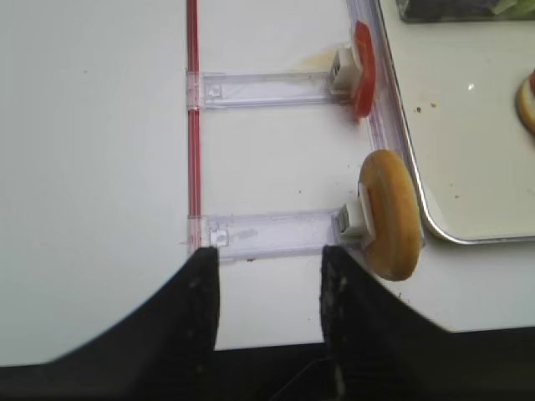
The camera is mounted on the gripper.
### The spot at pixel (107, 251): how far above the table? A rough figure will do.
0 cm

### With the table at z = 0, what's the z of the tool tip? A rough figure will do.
21 cm

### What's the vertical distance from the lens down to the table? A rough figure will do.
33 cm

